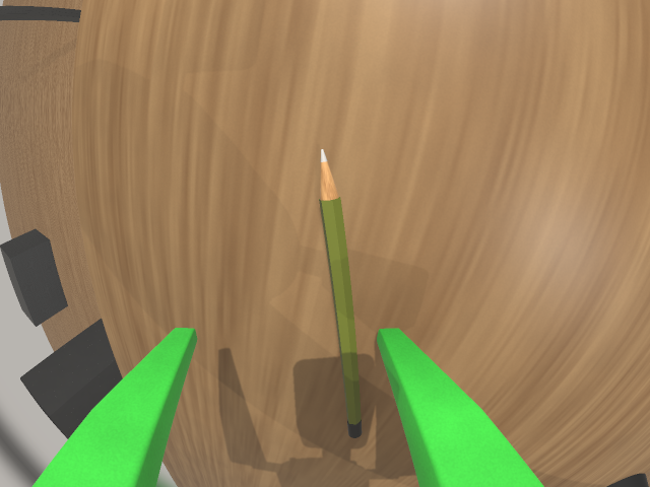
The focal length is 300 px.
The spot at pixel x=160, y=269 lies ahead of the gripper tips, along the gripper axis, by 49 millimetres.
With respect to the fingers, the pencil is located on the right.
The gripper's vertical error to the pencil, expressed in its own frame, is 17 millimetres up.
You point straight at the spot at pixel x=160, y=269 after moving 68 millimetres left and 2 millimetres up.
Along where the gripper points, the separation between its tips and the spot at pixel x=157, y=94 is 44 millimetres.
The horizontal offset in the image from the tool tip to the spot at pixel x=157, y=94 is 56 millimetres left.
